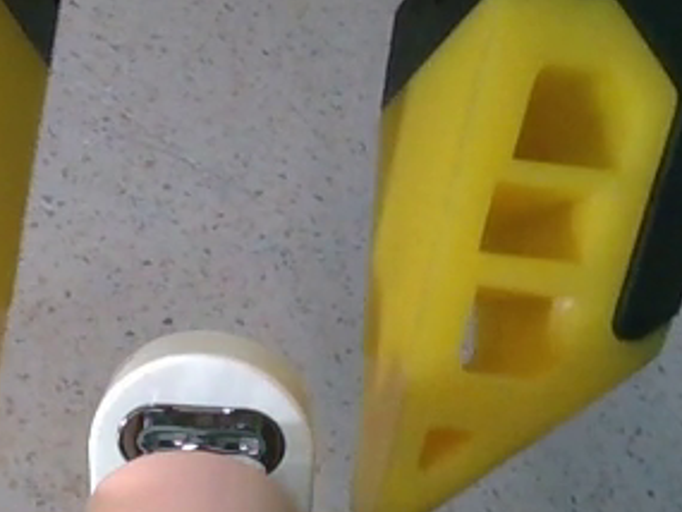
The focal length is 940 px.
Point (22, 345) is at a depth of 33.3 cm.
The camera's distance to point (240, 142) comes out to 42.5 cm.
Relative to the camera, point (429, 305) sits at a depth of 10.0 cm.
As far as I can tell, point (369, 87) is 47.3 cm from the camera.
The camera depth at point (486, 218) is 10.3 cm.
